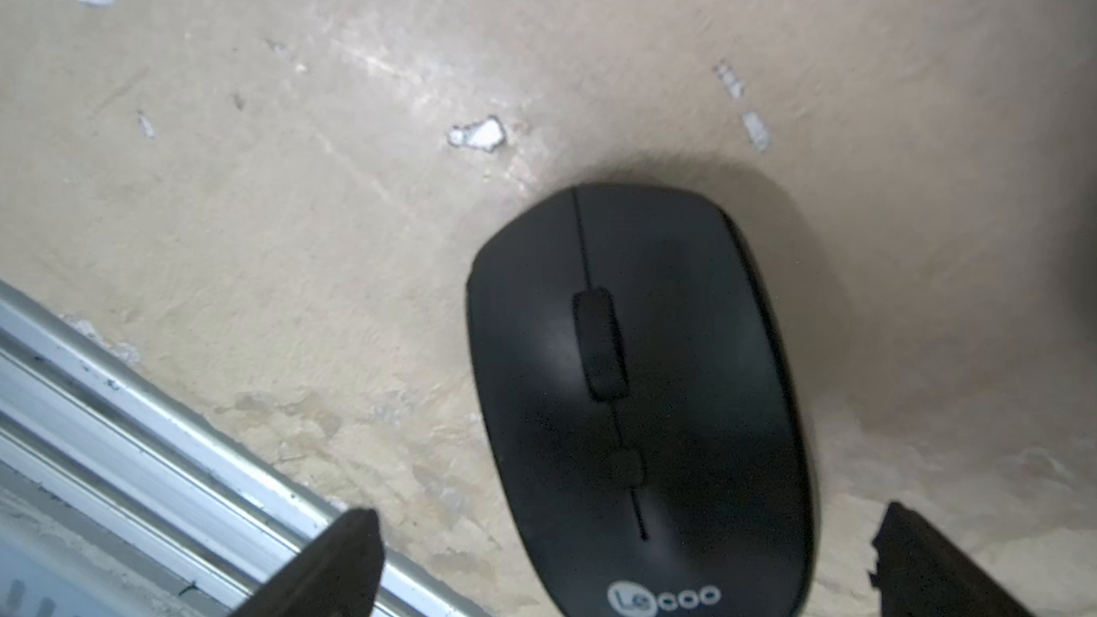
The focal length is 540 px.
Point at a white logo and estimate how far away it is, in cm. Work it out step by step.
Location: (635, 600)
Edges: (607, 599), (709, 605)
Size in the image = √((709 − 607)² + (605 − 599)²) = 102 px
Real size ≈ 1.9 cm
Depth = focal length × real size / size in the image = 540 × 1.9 / 102 = 10.1 cm
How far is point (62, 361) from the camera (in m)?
0.145
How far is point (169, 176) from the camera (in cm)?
11.9
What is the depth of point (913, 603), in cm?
8.7
